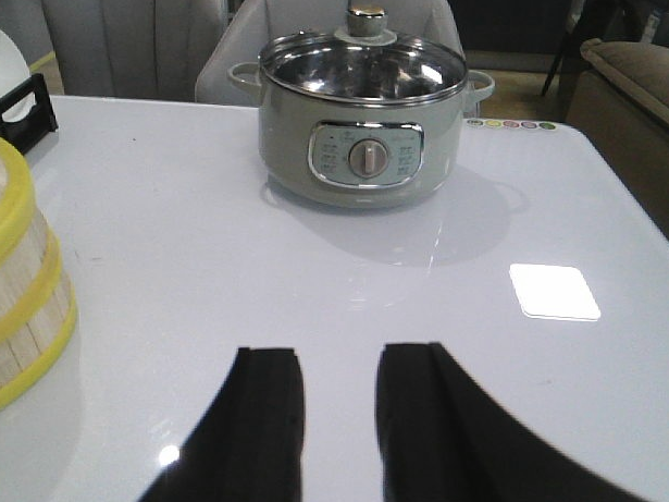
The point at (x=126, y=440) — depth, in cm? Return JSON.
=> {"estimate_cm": 37.9}
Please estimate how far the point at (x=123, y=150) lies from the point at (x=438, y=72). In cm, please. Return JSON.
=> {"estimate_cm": 41.5}
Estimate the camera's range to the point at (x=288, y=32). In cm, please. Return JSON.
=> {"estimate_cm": 92.1}
